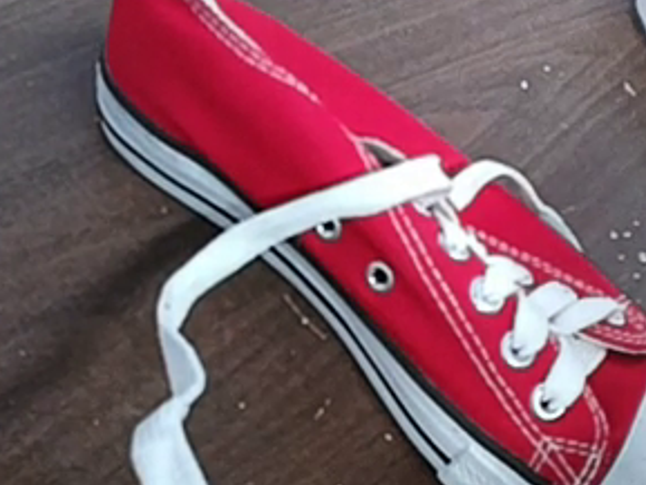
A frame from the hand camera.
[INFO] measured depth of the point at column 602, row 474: 183 millimeters
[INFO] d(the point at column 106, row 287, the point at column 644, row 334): 164 millimeters
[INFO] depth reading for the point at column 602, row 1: 388 millimeters
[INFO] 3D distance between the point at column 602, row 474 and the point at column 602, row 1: 293 millimeters
